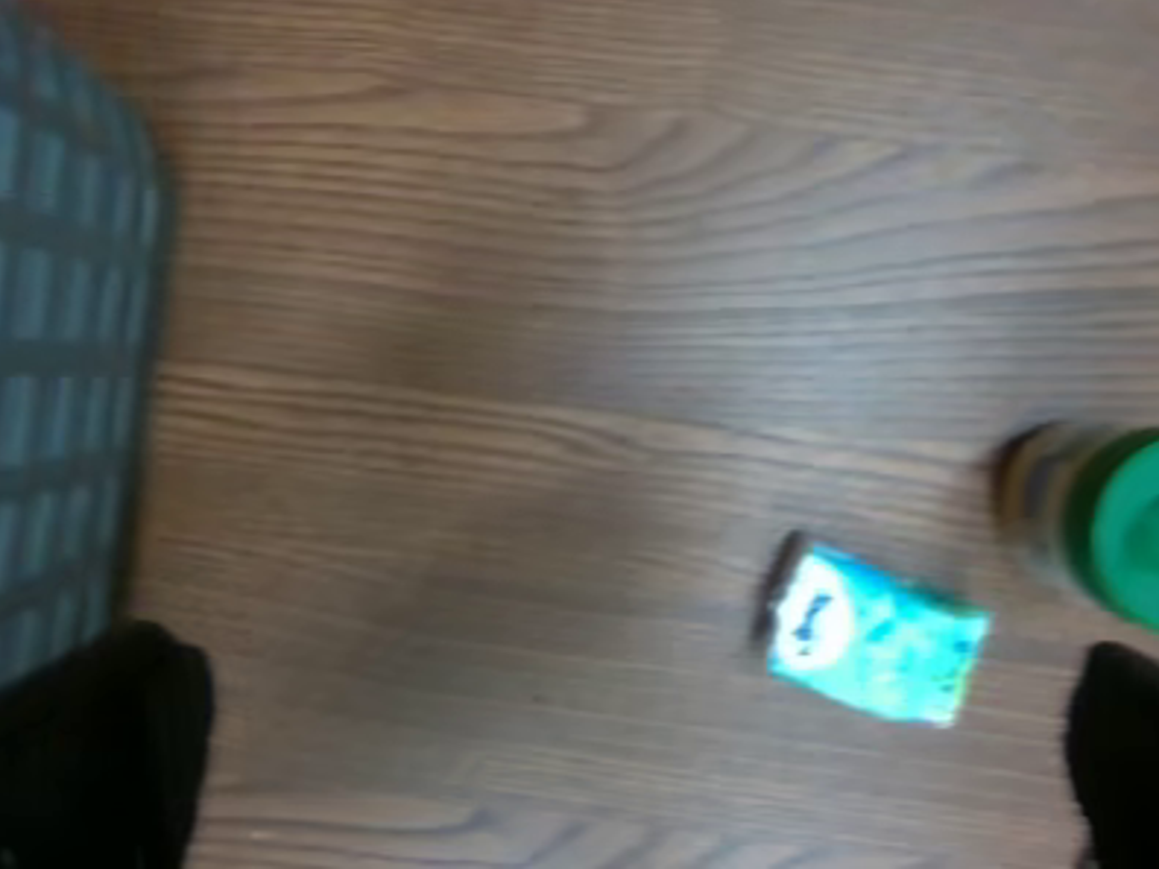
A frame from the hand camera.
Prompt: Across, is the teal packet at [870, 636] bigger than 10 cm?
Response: No

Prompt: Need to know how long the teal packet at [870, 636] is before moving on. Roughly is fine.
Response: 8 cm

